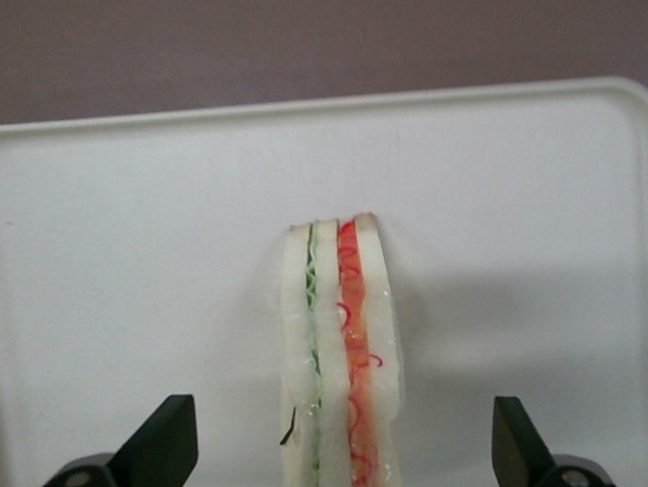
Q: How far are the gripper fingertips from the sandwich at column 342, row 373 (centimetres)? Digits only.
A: 5.1
